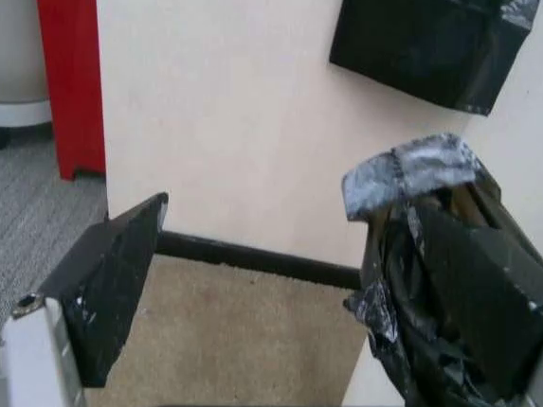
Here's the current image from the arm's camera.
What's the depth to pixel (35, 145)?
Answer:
Roughly 824mm.
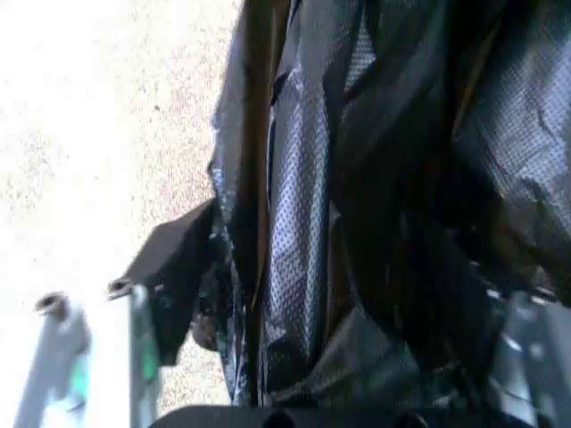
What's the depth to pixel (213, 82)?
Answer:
Roughly 327mm.
